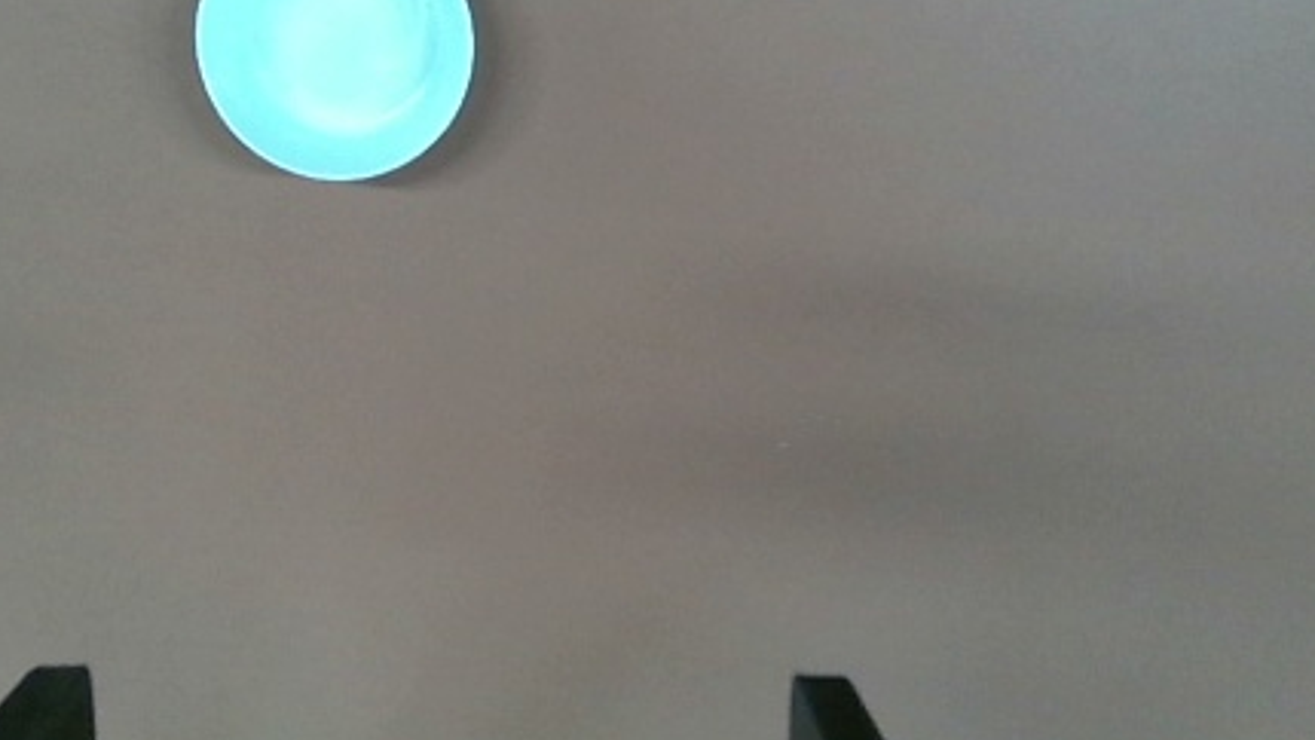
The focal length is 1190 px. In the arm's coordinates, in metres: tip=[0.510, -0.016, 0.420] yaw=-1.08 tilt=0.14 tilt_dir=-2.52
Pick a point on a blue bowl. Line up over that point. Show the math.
Blue bowl: pixel (334, 38)
Where the gripper would land: (482, 175)
Offset right in the picture ≈ -0.068 m
Offset up in the picture ≈ 0.066 m
Picture right, in the arm's axes = (cos(yaw), sin(yaw)) = (cos(-1.08), sin(-1.08)) = (0.471, -0.882)
Picture up, in the arm's axes = (-sin(yaw), cos(yaw)) = (0.882, 0.471)
Move = offset right × picture right + offset up × picture up = -0.068 × (0.471, -0.882) + 0.066 × (0.882, 0.471) = (0.026, 0.091) m
Target = tip + move = (0.510, -0.016) + (0.026, 0.091) = (0.536, 0.075) m
Distance to move = √(0.026² + 0.091²) = 0.095 m
Lined up before the move (within 0.02 m)? 0.095 ≥ 0.02, so no
